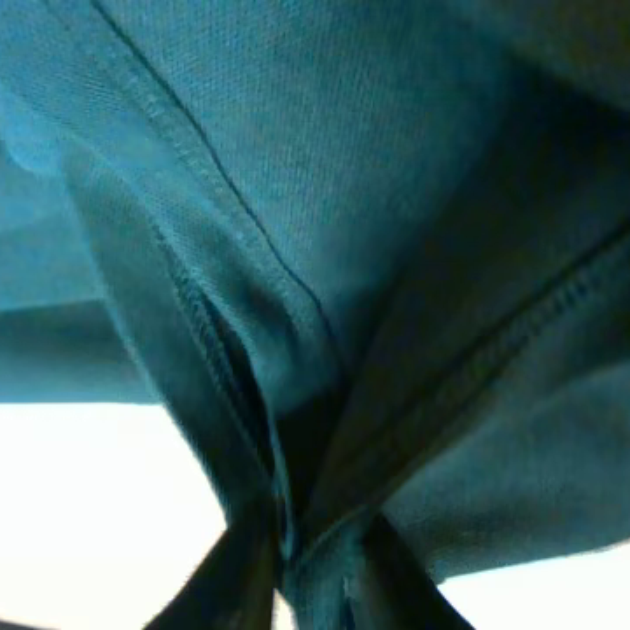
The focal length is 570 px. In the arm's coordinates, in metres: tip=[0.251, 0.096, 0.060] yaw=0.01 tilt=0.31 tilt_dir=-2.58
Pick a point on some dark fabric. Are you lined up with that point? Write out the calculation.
Dark fabric: pixel (354, 226)
Going straight down, the gripper lands at: (340, 421)
Error right in the picture ~ -0.002 m
Error up in the picture ~ 0.037 m
Picture right, in the arm's axes = (cos(yaw), sin(yaw)) = (cos(0.01), sin(0.01)) = (1.000, 0.010)
Picture up, in the arm's axes = (-sin(yaw), cos(yaw)) = (-0.010, 1.000)
Move = error right * picture right + error up * picture up = -0.002 * (1.000, 0.010) + 0.037 * (-0.010, 1.000) = (-0.002, 0.037) m
New position = tip + move = (0.251, 0.096) + (-0.002, 0.037) = (0.249, 0.133) m
Length of the move = sqrt((-0.002)**2 + 0.037**2) = 0.037 m
Lined up (within 0.02 m)? 0.037 >= 0.02, so no
